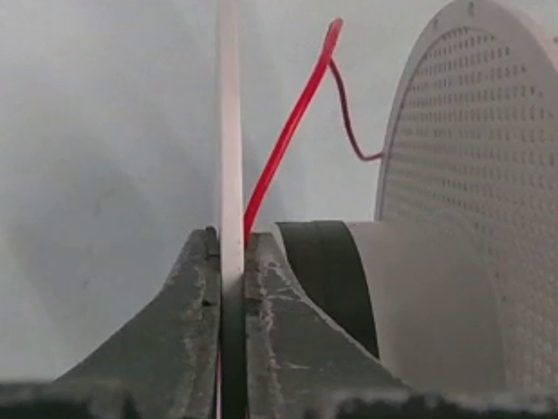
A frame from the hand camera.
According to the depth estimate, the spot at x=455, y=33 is 0.191 metres from the camera.
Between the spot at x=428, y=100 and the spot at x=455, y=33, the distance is 0.022 metres.
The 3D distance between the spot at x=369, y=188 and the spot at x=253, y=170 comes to 0.055 metres.
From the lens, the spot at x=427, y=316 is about 0.173 metres away.
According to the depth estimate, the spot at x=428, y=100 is 0.207 metres from the camera.
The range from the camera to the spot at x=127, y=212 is 0.357 metres.
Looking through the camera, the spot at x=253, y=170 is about 0.366 metres away.
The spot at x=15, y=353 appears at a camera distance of 0.341 metres.
